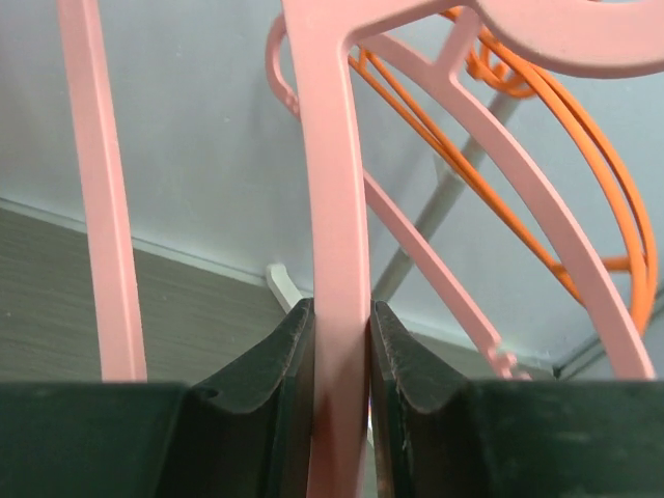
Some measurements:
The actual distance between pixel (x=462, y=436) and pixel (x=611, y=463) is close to 1.0 cm.
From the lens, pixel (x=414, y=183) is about 60.5 cm away.
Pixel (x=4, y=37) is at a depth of 51.0 cm.
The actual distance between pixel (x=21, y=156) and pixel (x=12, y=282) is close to 17.2 cm.
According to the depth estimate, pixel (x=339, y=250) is 12.3 cm from the camera.
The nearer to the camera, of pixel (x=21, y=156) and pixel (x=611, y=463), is pixel (x=611, y=463).
